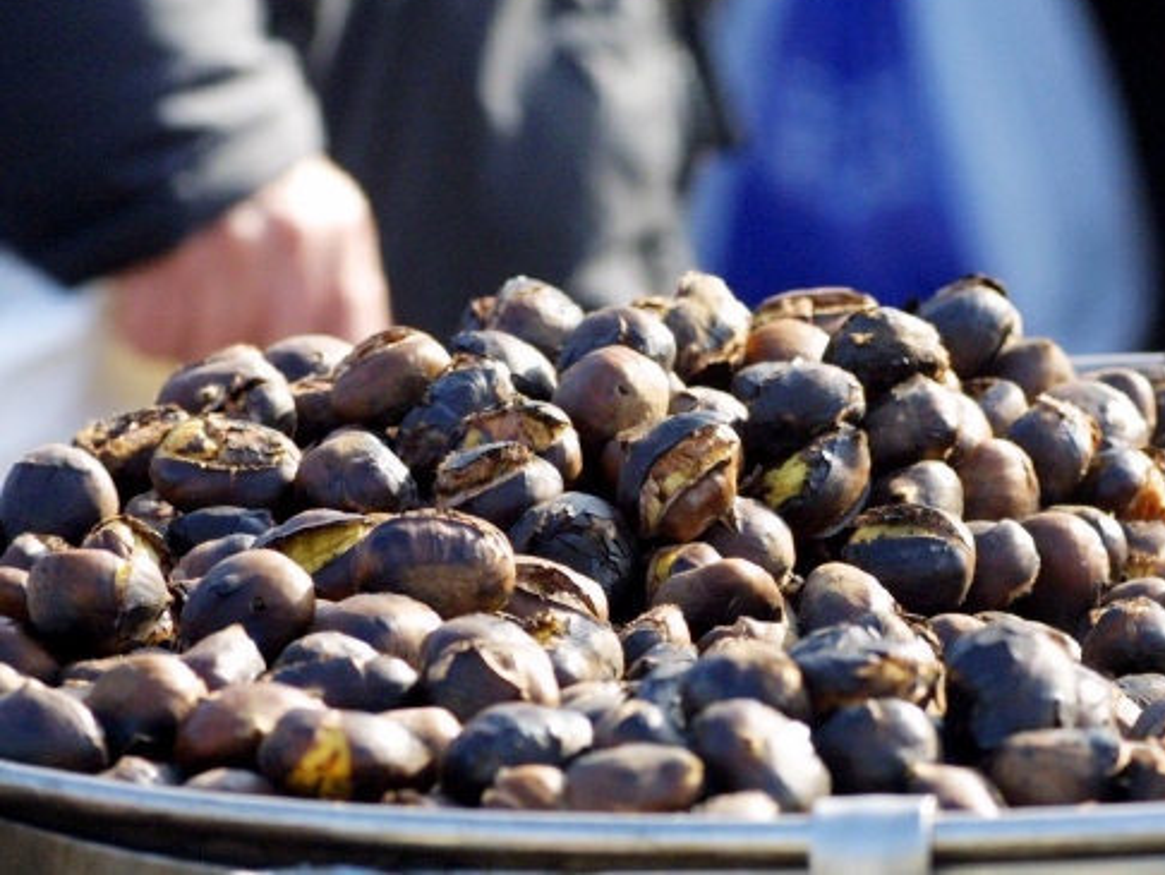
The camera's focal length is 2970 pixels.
How long is the roasted chestnut near [343, 756] please?
[A] 1.8 centimetres
[B] 3.0 centimetres
[B]
What does the dark chestnut shell near [439, 562] measure lengthwise?
[A] 6.7 centimetres
[B] 3.2 centimetres
[B]
Next, the distance between the dark chestnut shell near [439, 562] and the roasted chestnut near [343, 756].
[A] 4.8 centimetres
[B] 3.2 centimetres
[C] 10.8 centimetres
[D] 7.2 centimetres
[D]
how far away is the dark chestnut shell near [439, 562] from the camera in this shot
[A] 41.4 centimetres
[B] 58.0 centimetres
[B]
